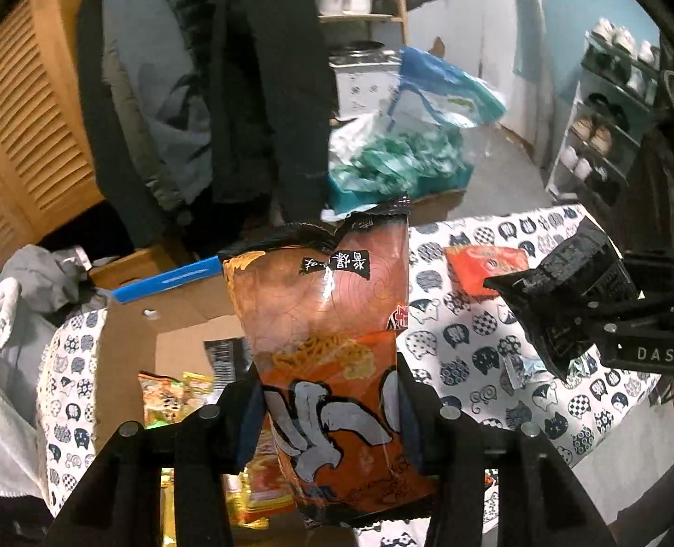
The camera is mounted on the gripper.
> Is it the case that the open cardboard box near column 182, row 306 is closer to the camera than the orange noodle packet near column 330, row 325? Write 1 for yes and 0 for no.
0
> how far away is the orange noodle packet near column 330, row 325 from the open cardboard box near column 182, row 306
11.9 inches
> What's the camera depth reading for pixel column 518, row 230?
16.3 inches
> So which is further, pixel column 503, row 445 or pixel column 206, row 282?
pixel column 206, row 282
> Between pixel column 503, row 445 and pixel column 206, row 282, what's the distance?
12.6 inches
